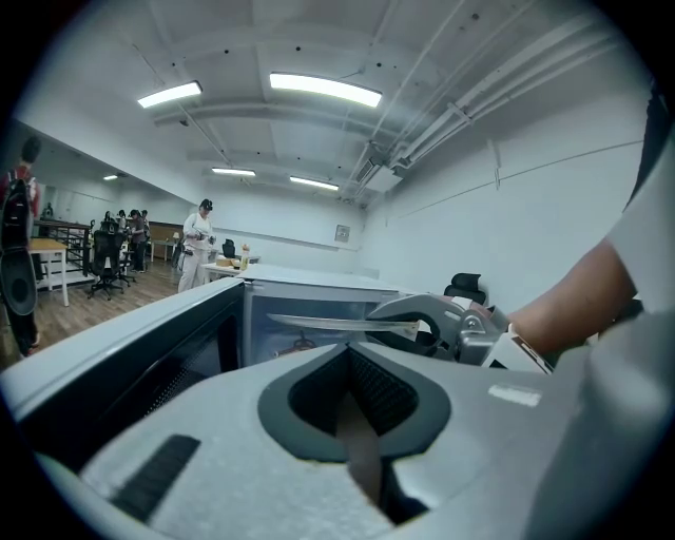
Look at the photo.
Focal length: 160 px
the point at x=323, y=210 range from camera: 4.82 m.
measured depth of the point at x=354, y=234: 5.13 m.
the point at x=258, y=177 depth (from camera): 4.03 m.
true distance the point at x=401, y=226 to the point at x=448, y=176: 1.32 m.
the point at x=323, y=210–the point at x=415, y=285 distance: 3.63 m.
